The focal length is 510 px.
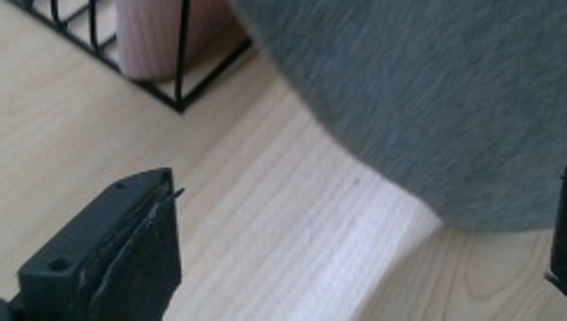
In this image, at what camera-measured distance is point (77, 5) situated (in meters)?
0.301

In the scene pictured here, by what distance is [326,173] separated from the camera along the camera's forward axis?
0.751ft

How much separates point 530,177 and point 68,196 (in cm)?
19.5

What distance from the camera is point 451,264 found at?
0.202 meters

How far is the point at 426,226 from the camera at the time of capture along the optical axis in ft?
0.693

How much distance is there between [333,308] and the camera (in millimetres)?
198

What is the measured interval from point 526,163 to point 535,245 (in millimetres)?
56

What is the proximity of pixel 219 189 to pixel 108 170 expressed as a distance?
0.055m

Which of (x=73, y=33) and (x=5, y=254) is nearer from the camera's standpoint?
(x=5, y=254)

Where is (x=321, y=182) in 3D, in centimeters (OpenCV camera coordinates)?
(1.8, 1.0, 22.7)

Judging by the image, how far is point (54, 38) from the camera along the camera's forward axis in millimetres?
288

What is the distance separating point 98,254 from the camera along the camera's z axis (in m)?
0.071

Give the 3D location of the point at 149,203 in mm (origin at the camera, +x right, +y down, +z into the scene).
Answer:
(-22, 7, 86)

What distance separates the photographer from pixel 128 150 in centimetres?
24.6

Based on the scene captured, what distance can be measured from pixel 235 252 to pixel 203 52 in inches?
4.57

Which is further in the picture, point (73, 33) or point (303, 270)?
point (73, 33)

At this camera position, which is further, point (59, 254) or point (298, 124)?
point (298, 124)
